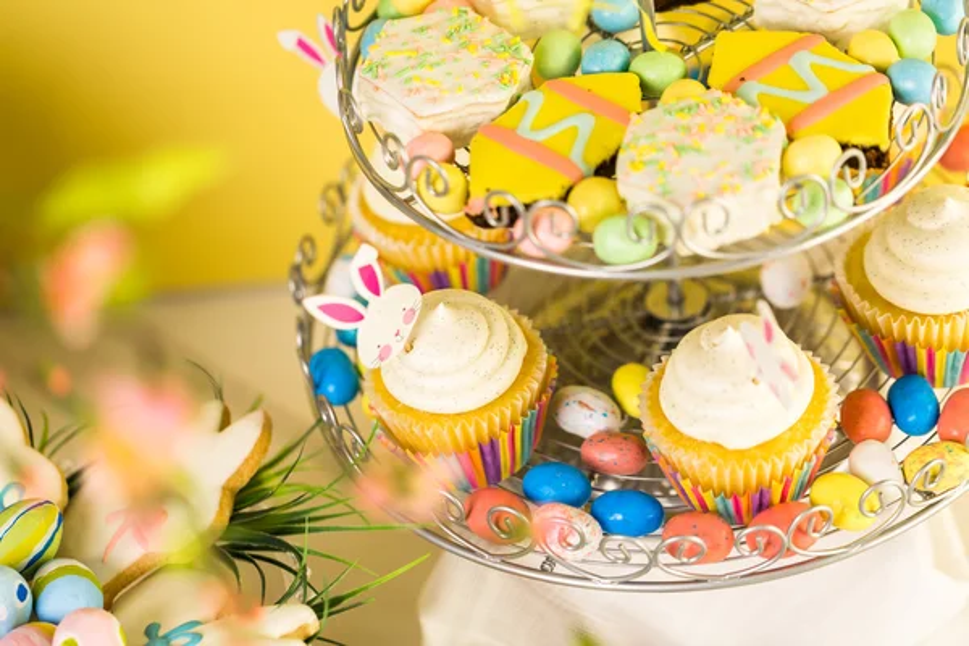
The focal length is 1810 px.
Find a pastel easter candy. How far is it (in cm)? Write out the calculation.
Position in the image: (627, 512)
Edge pixels: (590, 509), (662, 517)
Span in pixels = √((662 − 590)² + (517 − 509)²) = 72 px
Actual span ≈ 2.6 cm
Depth = focal length × actual span ÷ span in pixels = 1810 × 2.6 ÷ 72 = 65.4 cm
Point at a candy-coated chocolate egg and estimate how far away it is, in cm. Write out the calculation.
Position in the image: (845, 499)
Edge pixels: (817, 477), (872, 522)
Span in pixels = √((872 − 817)² + (522 − 477)²) = 71 px
Actual span ≈ 2.5 cm
Depth = focal length × actual span ÷ span in pixels = 1810 × 2.5 ÷ 71 = 63.7 cm
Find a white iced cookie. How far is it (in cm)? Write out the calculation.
Position in the image: (173, 517)
Edge pixels: (86, 564), (270, 425)
Span in pixels = √((270 − 86)² + (564 − 425)²) = 231 px
Actual span ≈ 8.5 cm
Depth = focal length × actual span ÷ span in pixels = 1810 × 8.5 ÷ 231 = 66.6 cm
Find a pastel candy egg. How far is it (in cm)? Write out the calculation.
Position in the image: (585, 411)
Edge pixels: (553, 402), (620, 420)
Span in pixels = √((620 − 553)² + (420 − 402)²) = 69 px
Actual span ≈ 2.7 cm
Depth = focal length × actual span ÷ span in pixels = 1810 × 2.7 ÷ 69 = 70.8 cm
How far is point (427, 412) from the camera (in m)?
0.664
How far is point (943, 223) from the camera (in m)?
0.658
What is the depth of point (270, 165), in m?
0.852
